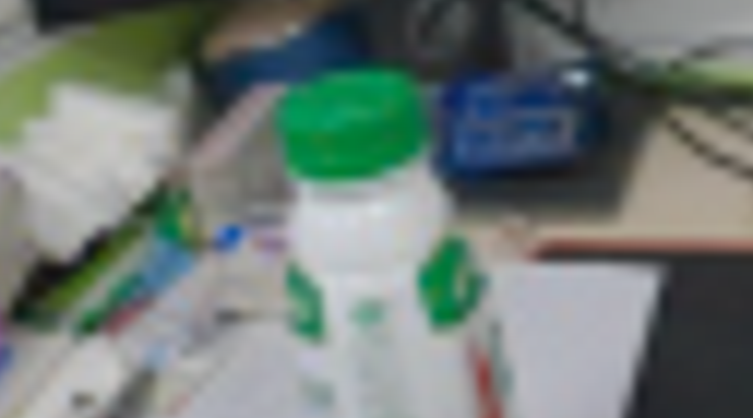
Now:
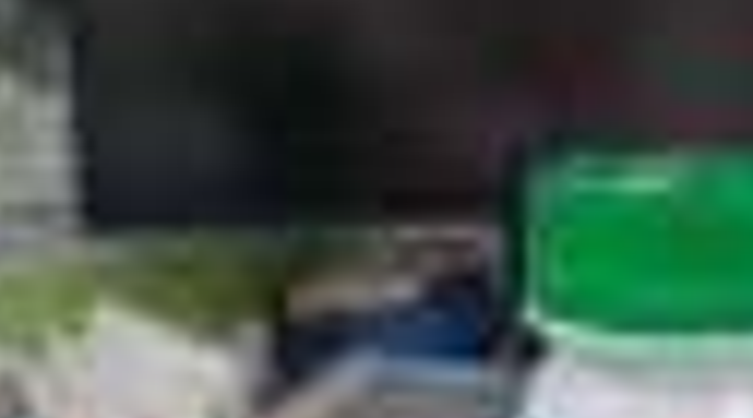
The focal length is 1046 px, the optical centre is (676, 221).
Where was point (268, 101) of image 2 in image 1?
out of view
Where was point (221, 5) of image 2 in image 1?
out of view
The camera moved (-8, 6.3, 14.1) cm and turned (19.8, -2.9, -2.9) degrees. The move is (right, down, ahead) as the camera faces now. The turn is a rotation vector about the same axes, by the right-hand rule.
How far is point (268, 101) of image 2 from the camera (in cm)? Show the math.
In image 1: out of view, so can't triangulate
Estimated depth ≈ 51.0 cm
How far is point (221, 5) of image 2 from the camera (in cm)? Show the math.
In image 1: out of view, so can't triangulate
Estimated depth ≈ 49.7 cm
